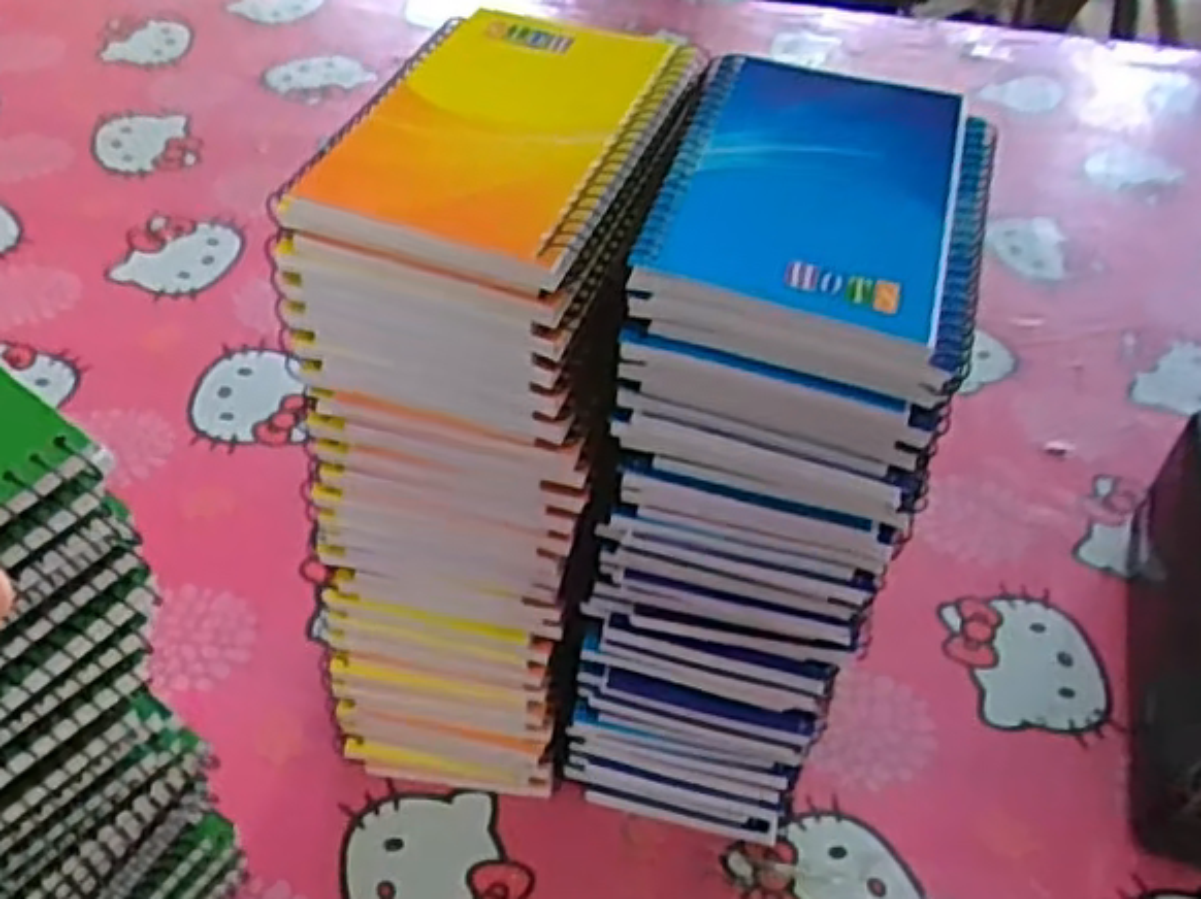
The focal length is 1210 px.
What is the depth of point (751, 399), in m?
0.41
